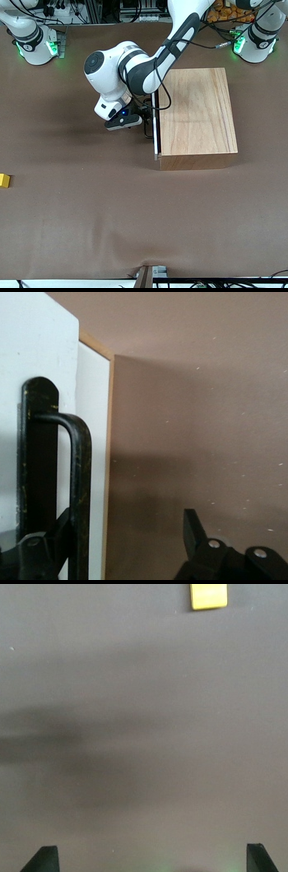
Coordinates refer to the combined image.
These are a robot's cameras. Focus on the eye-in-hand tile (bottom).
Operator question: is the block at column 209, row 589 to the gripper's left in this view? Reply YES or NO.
NO
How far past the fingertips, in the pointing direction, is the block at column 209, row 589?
0.335 metres
